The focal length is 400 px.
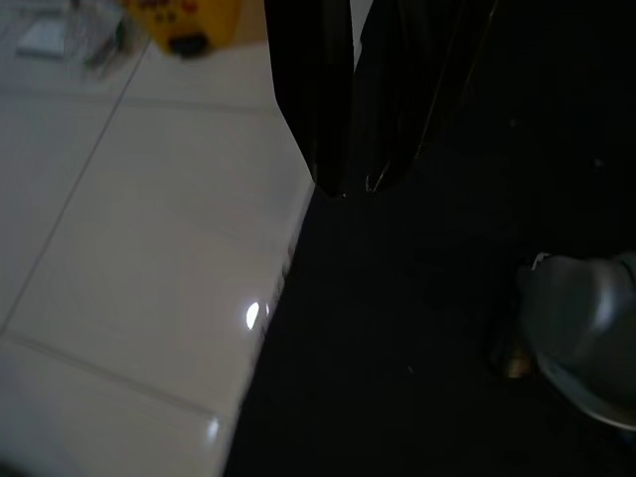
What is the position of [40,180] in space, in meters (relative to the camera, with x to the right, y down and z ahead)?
(-0.602, -0.140, 0.846)

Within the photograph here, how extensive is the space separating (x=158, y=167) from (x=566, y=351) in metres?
0.779

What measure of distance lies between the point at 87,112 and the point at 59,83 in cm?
12.3

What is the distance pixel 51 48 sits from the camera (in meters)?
0.946

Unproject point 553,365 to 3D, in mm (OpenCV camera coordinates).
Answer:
(175, 89, 290)

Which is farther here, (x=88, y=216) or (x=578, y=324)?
(x=88, y=216)

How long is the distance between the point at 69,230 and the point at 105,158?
16.9 cm

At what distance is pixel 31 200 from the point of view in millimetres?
840

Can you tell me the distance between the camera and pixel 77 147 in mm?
851

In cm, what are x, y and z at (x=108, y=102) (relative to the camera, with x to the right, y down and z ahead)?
(-46.5, -31.6, 86.8)

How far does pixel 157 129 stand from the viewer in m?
0.836

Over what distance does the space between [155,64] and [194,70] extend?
9.9 cm

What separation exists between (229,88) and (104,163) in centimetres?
30.8

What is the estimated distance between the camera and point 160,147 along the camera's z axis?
0.825 meters

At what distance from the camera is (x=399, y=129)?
0.079m

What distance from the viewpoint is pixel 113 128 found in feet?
2.791

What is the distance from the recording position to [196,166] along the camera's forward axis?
0.803 m

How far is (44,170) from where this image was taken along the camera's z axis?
0.850 meters
